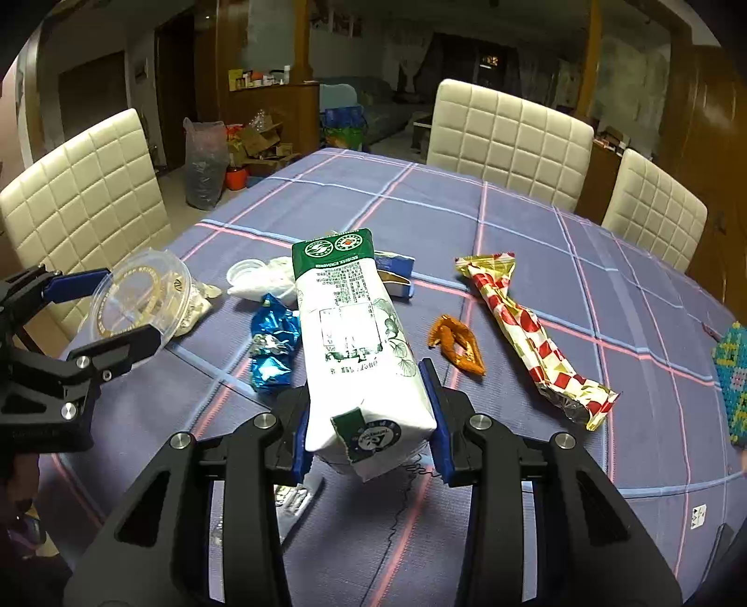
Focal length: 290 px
How far does the green-and-white carton lie from the point of view of this shot (centimetres)? Leave out the unit.
Answer: 9.4
Of the orange peel scrap and the blue foil wrapper, which is a longer way from the camera?
Answer: orange peel scrap
closer one? the purple plaid tablecloth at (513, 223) / the white crumpled bag
Answer: white crumpled bag
what length is the orange peel scrap
Use centimetres. Leave out the unit.
Answer: 5.1
